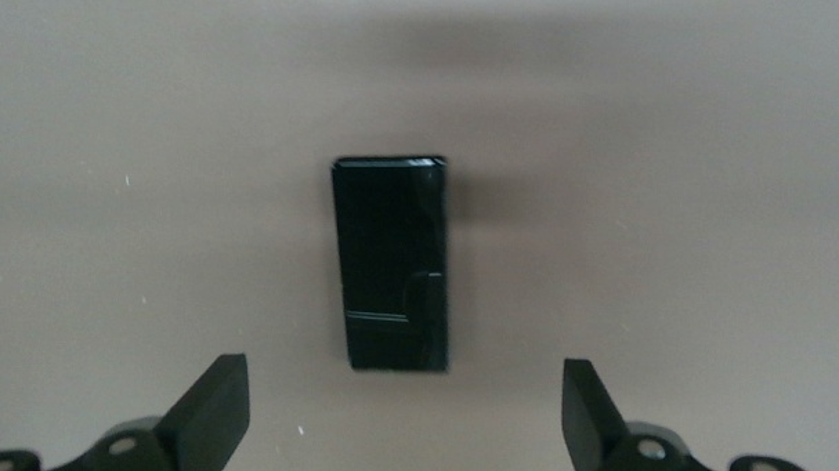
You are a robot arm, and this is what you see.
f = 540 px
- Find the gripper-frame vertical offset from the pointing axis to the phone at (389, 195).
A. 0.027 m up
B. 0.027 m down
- A
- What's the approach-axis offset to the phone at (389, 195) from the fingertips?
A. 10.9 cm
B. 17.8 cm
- B
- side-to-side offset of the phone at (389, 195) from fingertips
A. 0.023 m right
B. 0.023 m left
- B
